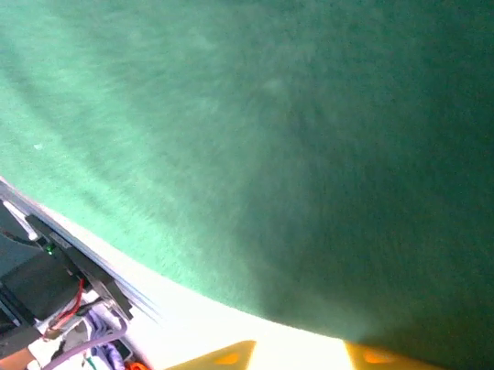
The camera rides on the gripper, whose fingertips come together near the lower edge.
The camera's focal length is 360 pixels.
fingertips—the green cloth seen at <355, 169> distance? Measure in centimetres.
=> around 5 cm
